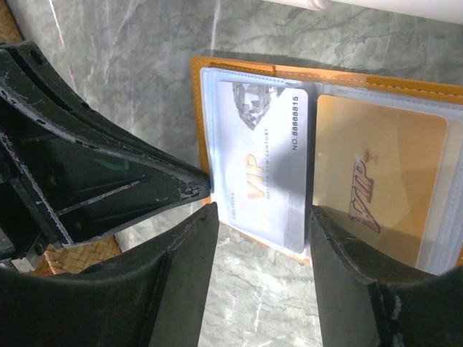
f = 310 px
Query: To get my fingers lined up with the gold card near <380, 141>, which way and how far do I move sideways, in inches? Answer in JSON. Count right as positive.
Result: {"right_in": 1.8}
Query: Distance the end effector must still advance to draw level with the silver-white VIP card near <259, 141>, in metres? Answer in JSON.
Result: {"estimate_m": 0.032}
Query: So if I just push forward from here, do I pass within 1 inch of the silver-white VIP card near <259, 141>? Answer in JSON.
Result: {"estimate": true}
